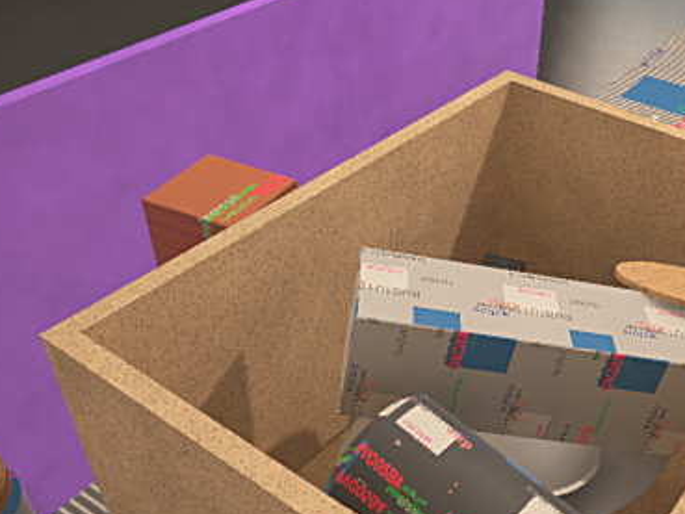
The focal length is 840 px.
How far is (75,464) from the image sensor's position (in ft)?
3.515

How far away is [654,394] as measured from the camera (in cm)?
44.3

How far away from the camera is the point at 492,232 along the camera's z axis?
2.340ft

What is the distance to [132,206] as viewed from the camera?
3.292 feet

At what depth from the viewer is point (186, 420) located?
0.373 m

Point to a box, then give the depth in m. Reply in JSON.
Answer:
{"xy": [526, 353], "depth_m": 0.433}

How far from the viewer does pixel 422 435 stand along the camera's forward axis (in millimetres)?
392

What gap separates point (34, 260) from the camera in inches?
36.56

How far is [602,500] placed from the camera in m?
0.460

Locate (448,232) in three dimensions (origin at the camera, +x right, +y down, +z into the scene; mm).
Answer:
(84, -19, 656)
